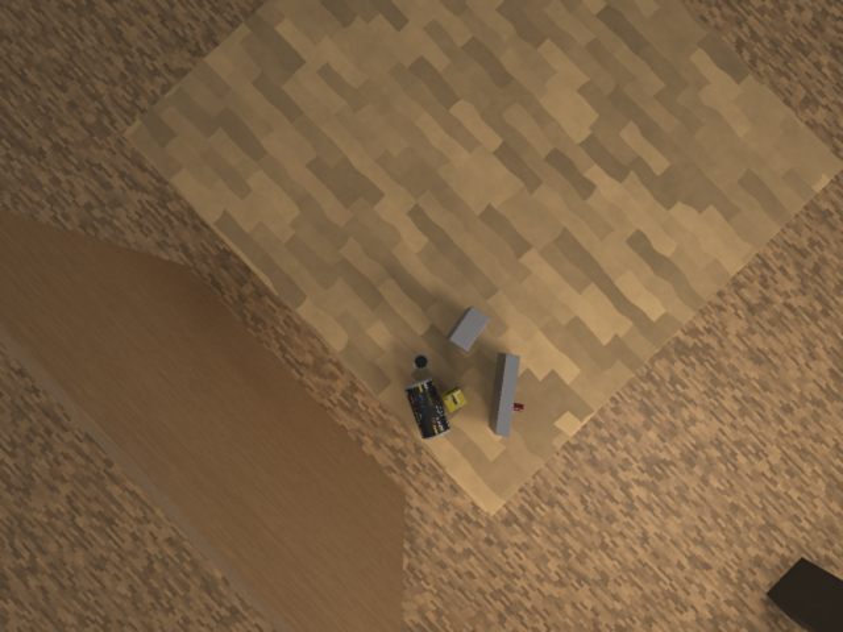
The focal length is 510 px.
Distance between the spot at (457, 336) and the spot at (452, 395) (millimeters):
133
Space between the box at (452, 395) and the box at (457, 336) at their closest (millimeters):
80
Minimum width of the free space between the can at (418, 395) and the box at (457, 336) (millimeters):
88
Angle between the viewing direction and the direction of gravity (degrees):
2
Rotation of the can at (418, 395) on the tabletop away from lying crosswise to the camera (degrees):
70
